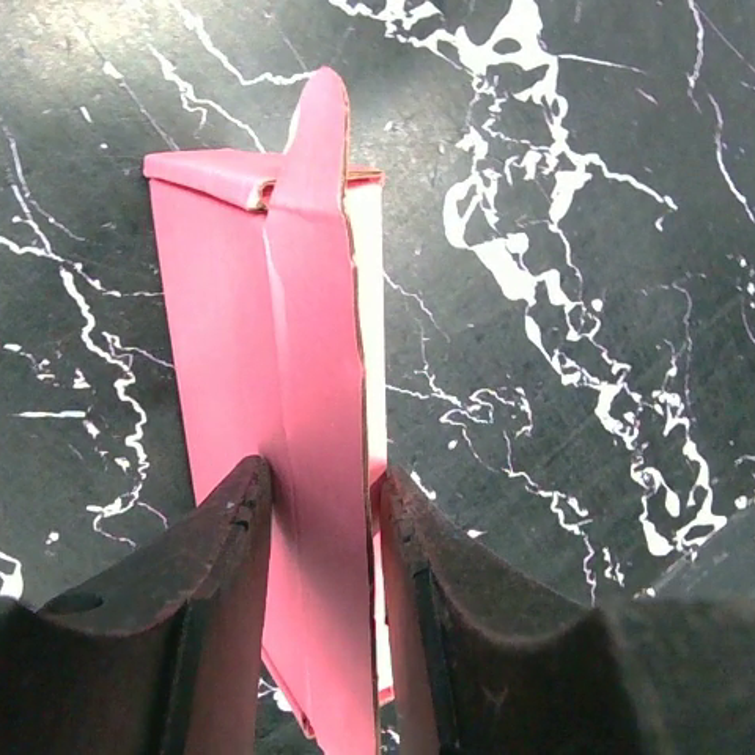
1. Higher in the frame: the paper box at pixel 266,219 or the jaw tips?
the paper box at pixel 266,219
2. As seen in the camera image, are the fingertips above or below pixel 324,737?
above
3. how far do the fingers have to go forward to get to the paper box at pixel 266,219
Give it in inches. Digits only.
0.4
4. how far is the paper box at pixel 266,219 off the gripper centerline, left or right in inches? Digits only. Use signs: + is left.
0.4
